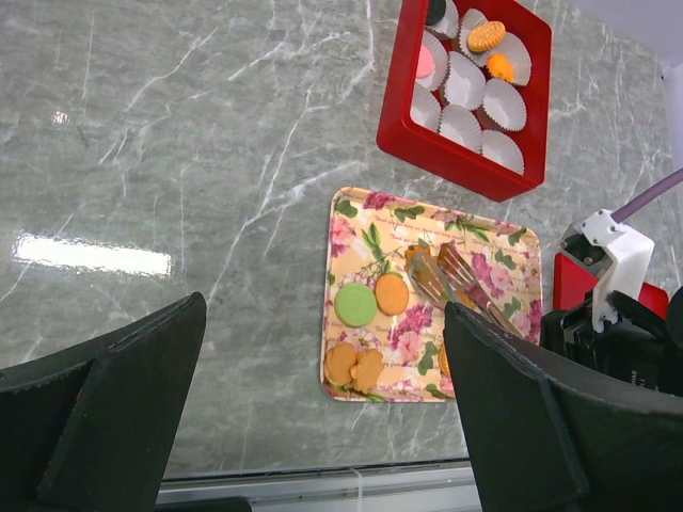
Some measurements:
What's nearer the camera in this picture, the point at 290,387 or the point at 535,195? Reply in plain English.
The point at 290,387 is closer to the camera.
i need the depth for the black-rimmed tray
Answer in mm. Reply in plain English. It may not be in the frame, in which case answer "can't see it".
can't see it
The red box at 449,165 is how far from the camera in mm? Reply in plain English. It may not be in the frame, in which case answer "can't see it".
It's about 478 mm away.
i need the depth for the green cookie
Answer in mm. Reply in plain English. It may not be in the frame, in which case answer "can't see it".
Roughly 419 mm.
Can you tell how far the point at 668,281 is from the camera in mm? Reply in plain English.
Approximately 681 mm.
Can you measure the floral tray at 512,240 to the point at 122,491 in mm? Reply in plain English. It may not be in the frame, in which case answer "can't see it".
Straight line: 527 mm.
